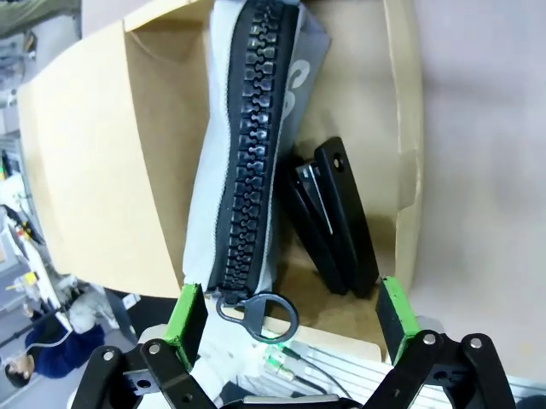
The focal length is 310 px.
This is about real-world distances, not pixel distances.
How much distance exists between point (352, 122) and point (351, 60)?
0.148 ft

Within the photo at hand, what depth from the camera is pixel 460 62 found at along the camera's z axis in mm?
160

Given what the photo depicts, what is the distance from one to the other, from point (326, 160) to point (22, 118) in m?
0.342

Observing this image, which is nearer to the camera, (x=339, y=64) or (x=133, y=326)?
(x=339, y=64)

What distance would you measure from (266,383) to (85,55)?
70.4cm

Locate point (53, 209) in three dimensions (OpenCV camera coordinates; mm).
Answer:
(-249, -2, 292)

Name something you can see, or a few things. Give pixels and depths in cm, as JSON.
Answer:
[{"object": "black stapler", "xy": [337, 221], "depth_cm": 20.0}, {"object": "open cardboard box", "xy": [86, 170], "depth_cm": 25.3}, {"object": "grey zip pouch", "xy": [252, 145], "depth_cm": 15.4}]

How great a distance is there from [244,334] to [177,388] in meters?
0.402

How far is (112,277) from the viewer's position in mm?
285

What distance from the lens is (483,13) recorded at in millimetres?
136

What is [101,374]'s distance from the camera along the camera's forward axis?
82 mm

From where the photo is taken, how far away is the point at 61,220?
29.1 cm

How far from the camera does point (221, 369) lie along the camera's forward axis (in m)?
0.411

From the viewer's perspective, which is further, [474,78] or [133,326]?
[133,326]

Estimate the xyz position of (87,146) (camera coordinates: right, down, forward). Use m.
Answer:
(-0.167, -0.058, 0.242)

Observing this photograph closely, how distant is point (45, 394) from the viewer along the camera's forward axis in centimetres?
189.3

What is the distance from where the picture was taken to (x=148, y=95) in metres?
0.215

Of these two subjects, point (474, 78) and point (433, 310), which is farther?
point (433, 310)
